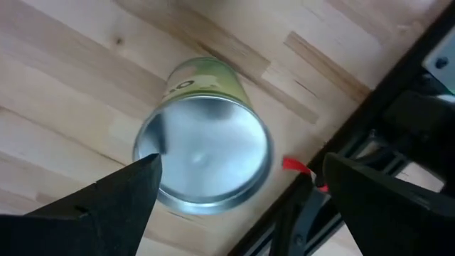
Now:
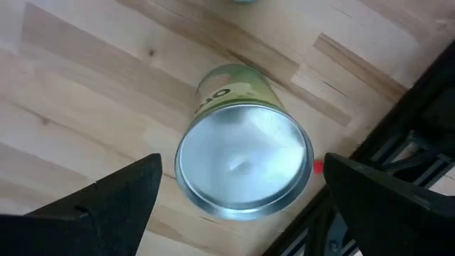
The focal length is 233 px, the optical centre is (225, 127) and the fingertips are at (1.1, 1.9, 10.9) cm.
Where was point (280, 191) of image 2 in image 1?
[242, 186]
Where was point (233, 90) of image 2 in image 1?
[197, 82]
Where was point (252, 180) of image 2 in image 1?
[216, 175]
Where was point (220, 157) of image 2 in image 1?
[184, 150]
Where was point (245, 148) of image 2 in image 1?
[210, 142]
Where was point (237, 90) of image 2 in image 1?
[201, 82]
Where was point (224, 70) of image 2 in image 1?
[194, 63]
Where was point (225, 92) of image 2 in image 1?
[188, 84]
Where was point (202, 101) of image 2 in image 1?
[166, 92]
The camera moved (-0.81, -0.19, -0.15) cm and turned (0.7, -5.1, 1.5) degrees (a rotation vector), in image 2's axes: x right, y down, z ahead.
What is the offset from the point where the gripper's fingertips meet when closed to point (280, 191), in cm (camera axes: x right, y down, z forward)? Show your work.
Same point in image 1: (242, 186)
Lens distortion: small
Corrected for the turn = (242, 186) rotated by (-0.7, 5.1, -1.5) degrees = (265, 189)
Disparity in x = 265 − 280 = -15 px
Pixels from centre = 265 − 225 = 40 px
Depth = (focal length × move right − pixels from centre × move ahead) / disparity = (233 × (-0.81) − 40 × (-0.15)) / (-15) = (-188.73 − (-6)) / (-15) = -182.73 / (-15) = 12.2 cm
Right of the camera = (x − centre x) × depth / focal length = (280 − 225) × 12.2 / 233 = 2.9 cm
Down from the camera = (y − centre y) × depth / focal length = (191 − 127) × 12.2 / 233 = 3.4 cm
From the fingertips = (right, down, depth) − fingertips = (2.9, 3.4, 12.2) − (1.1, 1.9, 10.9) = (1.8, 1.5, 1.3) cm
Between the fingers? no
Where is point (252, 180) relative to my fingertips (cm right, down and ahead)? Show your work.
Same point in image 1: (216, 175)
Lens distortion: small
Corrected for the turn = (216, 175) rotated by (-0.7, 5.1, -1.5) degrees = (238, 178)
Disparity in x = 238 − 252 = -14 px
Pixels from centre = 238 − 225 = 13 px
Depth = (focal length × move right − pixels from centre × move ahead) / disparity = (233 × (-0.81) − 13 × (-0.15)) / (-14) = (-188.73 − (-1.95)) / (-14) = -186.78 / (-14) = 13.3 cm
Right of the camera = (x − centre x) × depth / focal length = (252 − 225) × 13.3 / 233 = 1.5 cm
Down from the camera = (y − centre y) × depth / focal length = (180 − 127) × 13.3 / 233 = 3.0 cm
From the fingertips = (right, down, depth) − fingertips = (1.5, 3.0, 13.3) − (1.1, 1.9, 10.9) = (0.4, 1.1, 2.4) cm
Between the fingers? no
